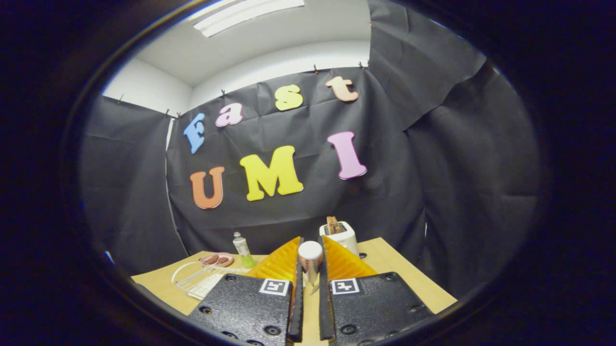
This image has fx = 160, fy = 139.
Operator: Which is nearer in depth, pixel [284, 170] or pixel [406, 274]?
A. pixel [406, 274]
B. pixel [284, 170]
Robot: A.
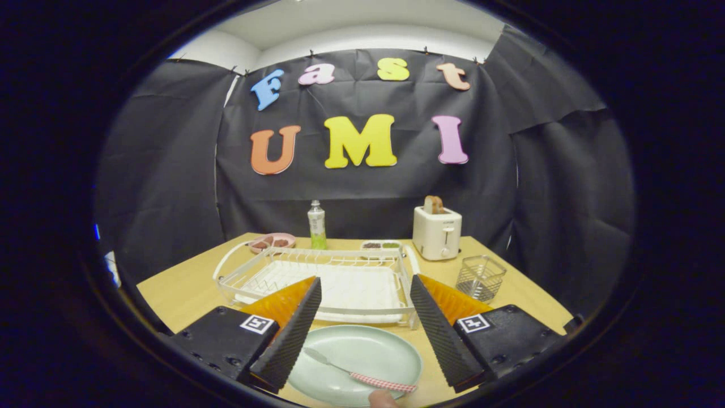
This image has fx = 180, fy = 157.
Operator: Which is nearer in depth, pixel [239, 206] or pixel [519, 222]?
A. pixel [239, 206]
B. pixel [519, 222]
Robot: B.
